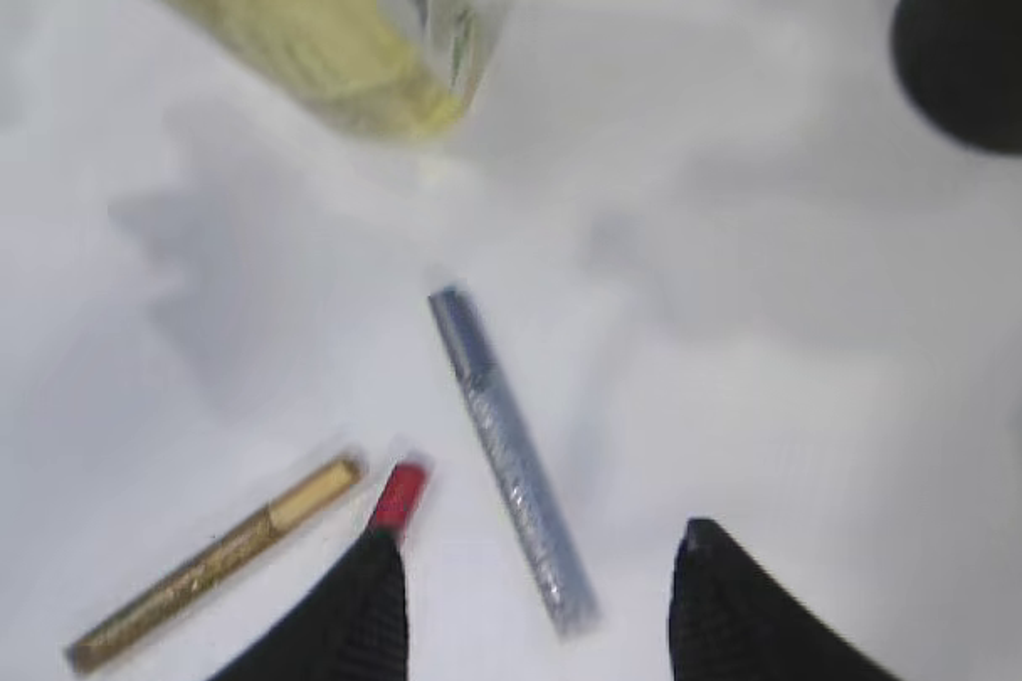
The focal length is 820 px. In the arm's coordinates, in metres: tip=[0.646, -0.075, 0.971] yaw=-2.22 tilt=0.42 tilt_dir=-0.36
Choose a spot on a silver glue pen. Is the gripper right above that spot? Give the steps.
Silver glue pen: at (508, 456)
Spot straight below the gripper: (585, 431)
Offset right in the picture ≈ -0.027 m
Offset up in the picture ≈ -0.008 m
Picture right, in the arm's axes = (cos(yaw), sin(yaw)) = (cos(-2.22), sin(-2.22)) = (-0.605, -0.797)
Picture up, in the arm's axes = (-sin(yaw), cos(yaw)) = (0.797, -0.605)
Move = offset right × picture right + offset up × picture up = -0.027 × (-0.605, -0.797) + (-0.008) × (0.797, -0.605) = (0.010, 0.026) m
Target = tip + move = (0.646, -0.075) + (0.010, 0.026) = (0.656, -0.049) m
Length of the move = √(0.010² + 0.026²) = 0.028 m
Lined up (within 0.02 m)? 0.028 ≥ 0.02, so no
